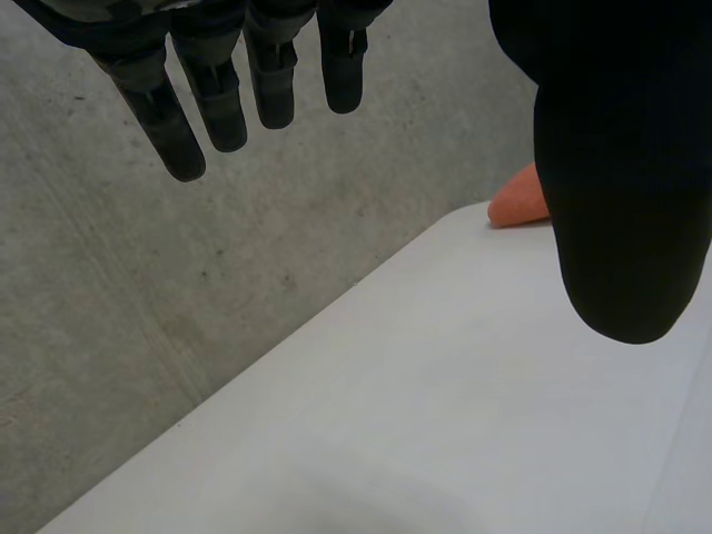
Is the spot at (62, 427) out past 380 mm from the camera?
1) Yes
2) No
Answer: 1
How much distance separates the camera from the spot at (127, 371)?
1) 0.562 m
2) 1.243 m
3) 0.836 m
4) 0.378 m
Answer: 1
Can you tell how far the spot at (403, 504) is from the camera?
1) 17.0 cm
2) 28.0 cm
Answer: 2
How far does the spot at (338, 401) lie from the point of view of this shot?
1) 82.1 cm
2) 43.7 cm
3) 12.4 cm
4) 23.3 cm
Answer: 2
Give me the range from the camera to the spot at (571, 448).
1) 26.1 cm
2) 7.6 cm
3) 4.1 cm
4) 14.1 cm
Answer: 1
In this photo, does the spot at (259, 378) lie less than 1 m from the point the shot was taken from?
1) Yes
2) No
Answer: 1
